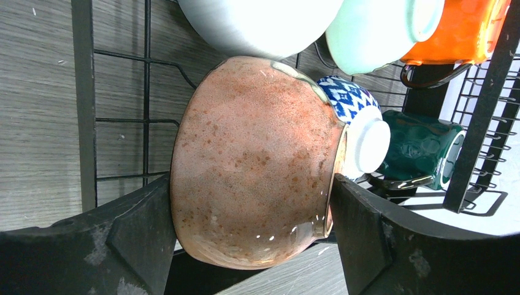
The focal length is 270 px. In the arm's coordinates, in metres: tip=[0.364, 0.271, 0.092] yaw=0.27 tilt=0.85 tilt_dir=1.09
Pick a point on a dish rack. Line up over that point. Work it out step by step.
Dish rack: pixel (488, 125)
Where the gripper would land: (256, 178)
Gap right in the image: about 0.294 m
Gap up in the image: about -0.002 m
Image right, in the arm's axes = (cos(yaw), sin(yaw)) = (cos(0.27), sin(0.27)) = (0.964, 0.267)
Image up, in the arm's axes = (-sin(yaw), cos(yaw)) = (-0.267, 0.964)
Move = gap right * image right + gap up * image up = 0.294 * (0.964, 0.267) + (-0.002) * (-0.267, 0.964) = (0.284, 0.077) m
Goal = tip + move = (0.364, 0.271) + (0.284, 0.077) = (0.648, 0.348) m
Length of the move = sqrt(0.284^2 + 0.077^2) = 0.294 m
Lined up before moving (within 0.02 m)? 0.294 >= 0.02, so no
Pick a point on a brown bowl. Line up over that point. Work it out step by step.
Brown bowl: pixel (260, 141)
Where the gripper would land: (256, 178)
Gap right in the image: about -0.013 m
Gap up in the image: about 0.028 m
Image right, in the arm's axes = (cos(yaw), sin(yaw)) = (cos(0.27), sin(0.27)) = (0.964, 0.267)
Image up, in the arm's axes = (-sin(yaw), cos(yaw)) = (-0.267, 0.964)
Move = gap right * image right + gap up * image up = -0.013 * (0.964, 0.267) + 0.028 * (-0.267, 0.964) = (-0.020, 0.024) m
Goal = tip + move = (0.364, 0.271) + (-0.020, 0.024) = (0.344, 0.295) m
Length of the move = sqrt((-0.020)^2 + 0.024^2) = 0.031 m
Lined up before moving (within 0.02 m)? 0.031 >= 0.02, so no
